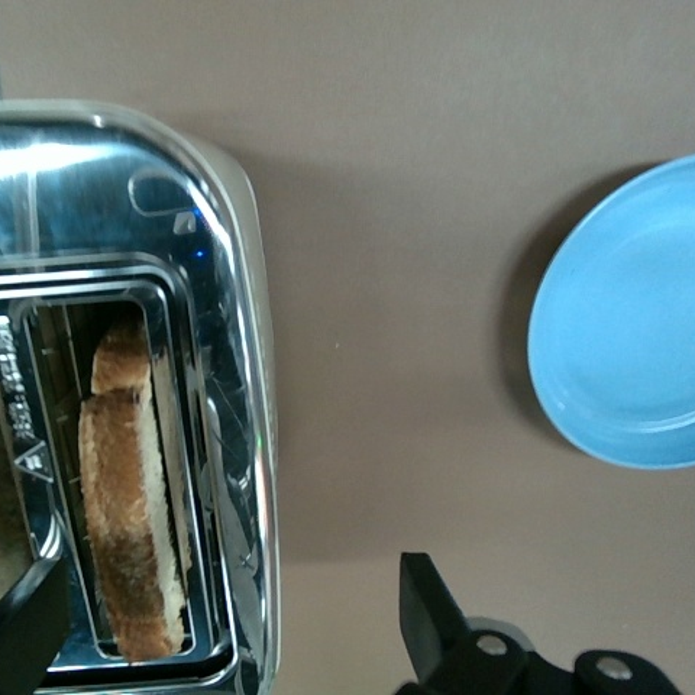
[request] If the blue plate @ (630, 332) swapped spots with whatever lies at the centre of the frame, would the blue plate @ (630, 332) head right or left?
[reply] Left
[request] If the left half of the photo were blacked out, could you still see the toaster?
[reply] No
